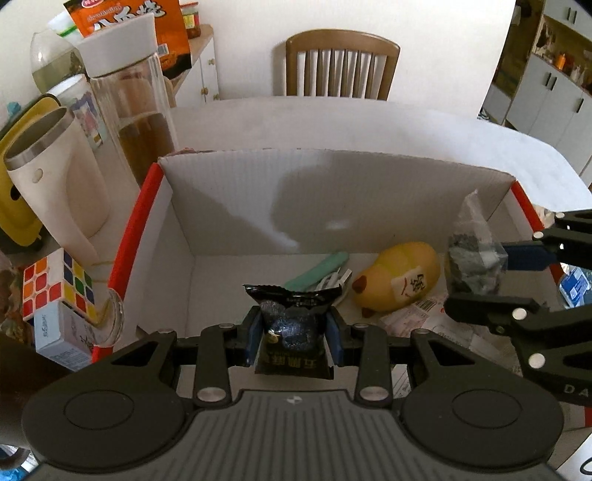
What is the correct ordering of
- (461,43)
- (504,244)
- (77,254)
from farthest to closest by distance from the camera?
(461,43)
(77,254)
(504,244)

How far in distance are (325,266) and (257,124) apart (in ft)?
0.834

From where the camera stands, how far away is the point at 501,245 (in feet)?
0.404

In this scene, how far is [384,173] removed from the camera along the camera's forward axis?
176 mm

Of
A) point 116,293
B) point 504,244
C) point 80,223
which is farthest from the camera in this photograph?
point 80,223

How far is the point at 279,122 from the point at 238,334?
1.142ft

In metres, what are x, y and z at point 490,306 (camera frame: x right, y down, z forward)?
(0.096, 0.030, 0.107)

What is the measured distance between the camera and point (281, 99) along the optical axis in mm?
421

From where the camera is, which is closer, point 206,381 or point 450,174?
point 206,381

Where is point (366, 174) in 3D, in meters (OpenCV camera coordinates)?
(0.050, -0.047, 0.177)

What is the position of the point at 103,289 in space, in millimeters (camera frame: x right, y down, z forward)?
(-178, 42, 215)

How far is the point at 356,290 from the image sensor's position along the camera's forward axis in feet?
0.644

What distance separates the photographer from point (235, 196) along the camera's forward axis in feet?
0.615

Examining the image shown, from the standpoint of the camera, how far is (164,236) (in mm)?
169

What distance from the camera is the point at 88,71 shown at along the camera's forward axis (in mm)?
140

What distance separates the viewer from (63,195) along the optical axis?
171 mm

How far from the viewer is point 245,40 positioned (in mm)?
791

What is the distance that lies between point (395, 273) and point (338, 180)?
3.01 inches

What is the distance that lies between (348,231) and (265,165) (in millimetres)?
91

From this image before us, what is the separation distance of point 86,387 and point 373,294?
177 millimetres

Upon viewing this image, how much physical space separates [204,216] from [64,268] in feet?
0.430

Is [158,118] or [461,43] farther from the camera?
[461,43]

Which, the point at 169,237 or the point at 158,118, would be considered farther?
the point at 158,118
